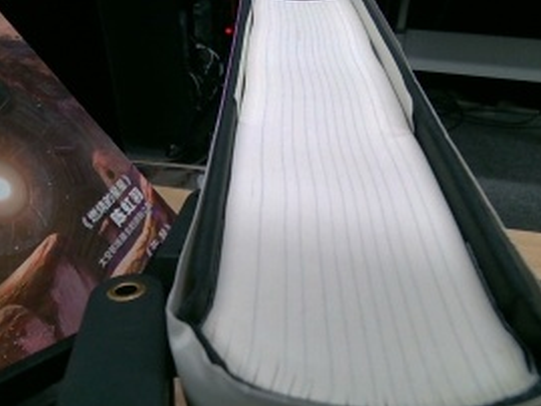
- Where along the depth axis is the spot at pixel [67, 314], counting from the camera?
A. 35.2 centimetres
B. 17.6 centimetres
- B.
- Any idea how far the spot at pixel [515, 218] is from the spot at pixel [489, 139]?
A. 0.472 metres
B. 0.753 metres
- A.
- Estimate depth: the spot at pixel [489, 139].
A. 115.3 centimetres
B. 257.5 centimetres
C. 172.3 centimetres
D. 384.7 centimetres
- C.
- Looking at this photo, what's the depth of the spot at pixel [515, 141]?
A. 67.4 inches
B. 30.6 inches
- A.
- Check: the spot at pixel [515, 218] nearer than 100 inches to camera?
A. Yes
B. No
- A.
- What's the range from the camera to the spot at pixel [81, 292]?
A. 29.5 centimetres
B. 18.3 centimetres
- B.
